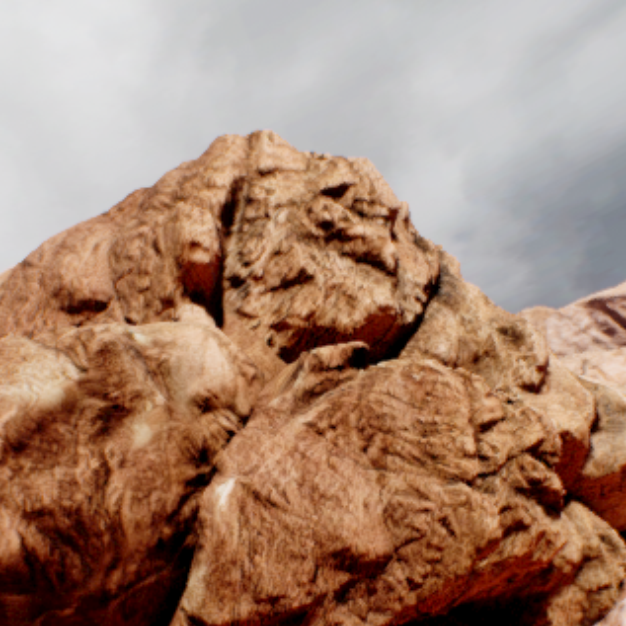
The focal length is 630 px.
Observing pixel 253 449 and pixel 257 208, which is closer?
pixel 253 449

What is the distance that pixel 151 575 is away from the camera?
57.9 ft

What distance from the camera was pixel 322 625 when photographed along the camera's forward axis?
61.1 feet

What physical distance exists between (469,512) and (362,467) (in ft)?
12.0

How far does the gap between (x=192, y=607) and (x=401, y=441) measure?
27.8 ft

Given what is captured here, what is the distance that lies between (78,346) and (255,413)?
23.7ft

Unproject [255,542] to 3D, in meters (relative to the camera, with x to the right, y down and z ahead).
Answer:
(-1.76, 7.03, 18.62)

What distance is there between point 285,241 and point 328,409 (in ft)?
28.7

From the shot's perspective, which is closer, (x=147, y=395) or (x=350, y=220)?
(x=147, y=395)

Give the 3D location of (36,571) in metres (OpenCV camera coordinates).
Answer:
(-6.59, 6.17, 14.48)

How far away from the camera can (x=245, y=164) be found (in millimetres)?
29771

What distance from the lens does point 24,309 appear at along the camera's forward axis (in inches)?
1120

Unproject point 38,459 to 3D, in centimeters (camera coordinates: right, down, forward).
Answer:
(-687, 370, 1561)

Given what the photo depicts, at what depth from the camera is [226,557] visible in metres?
18.4

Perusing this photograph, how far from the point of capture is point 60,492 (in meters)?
15.5

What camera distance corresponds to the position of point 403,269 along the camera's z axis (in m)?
28.1

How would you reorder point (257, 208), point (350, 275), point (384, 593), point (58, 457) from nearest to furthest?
point (58, 457), point (384, 593), point (350, 275), point (257, 208)

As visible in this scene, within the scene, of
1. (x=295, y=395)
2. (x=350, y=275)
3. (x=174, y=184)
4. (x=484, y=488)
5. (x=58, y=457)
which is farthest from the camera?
(x=174, y=184)

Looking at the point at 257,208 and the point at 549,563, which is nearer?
the point at 549,563

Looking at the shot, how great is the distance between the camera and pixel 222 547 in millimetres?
18481

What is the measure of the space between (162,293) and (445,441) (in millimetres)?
12321

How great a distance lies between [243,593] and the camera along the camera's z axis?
1837 cm

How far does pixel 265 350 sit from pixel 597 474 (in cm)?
1458
